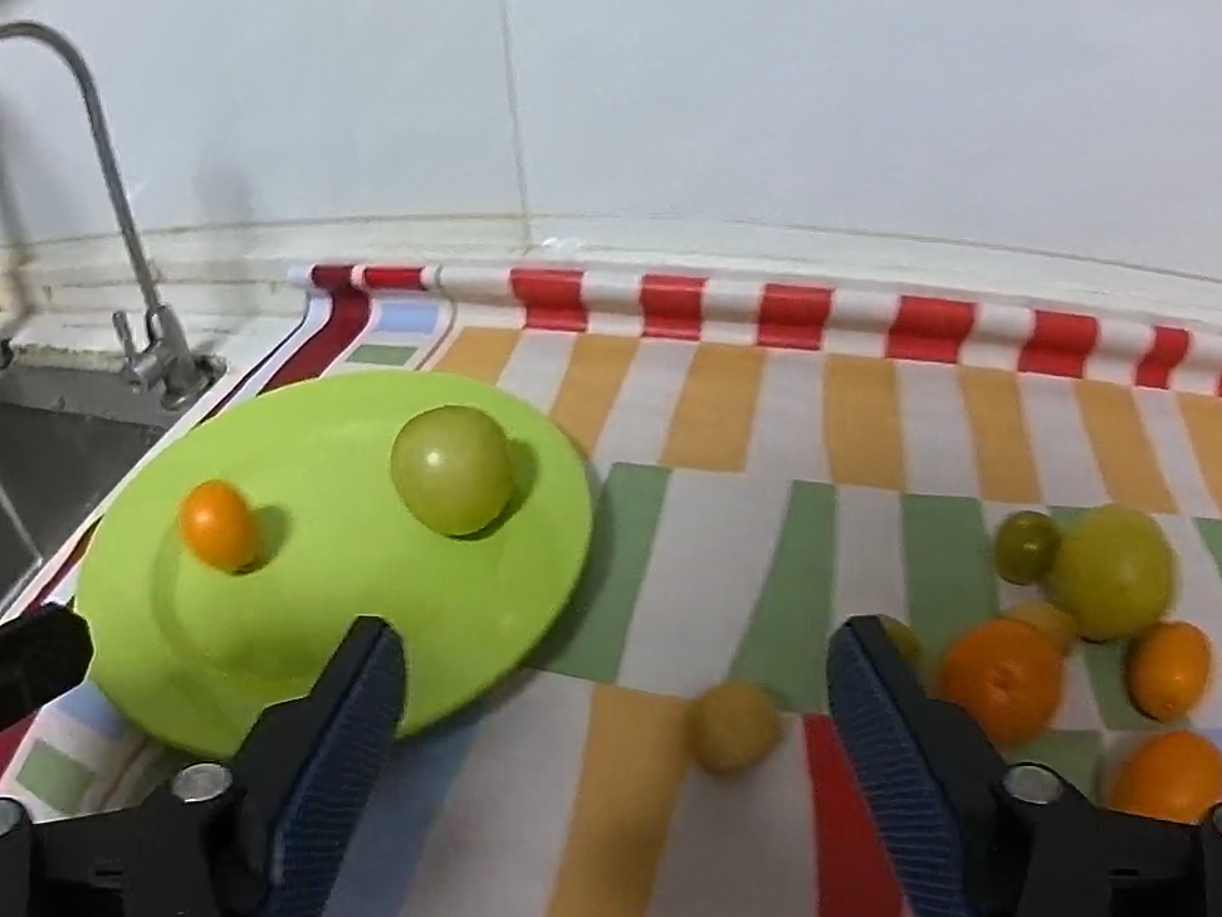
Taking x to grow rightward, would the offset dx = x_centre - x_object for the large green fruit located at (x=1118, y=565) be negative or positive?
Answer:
Negative.
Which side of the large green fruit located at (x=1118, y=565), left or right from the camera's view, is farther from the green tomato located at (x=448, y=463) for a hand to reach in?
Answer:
Right.
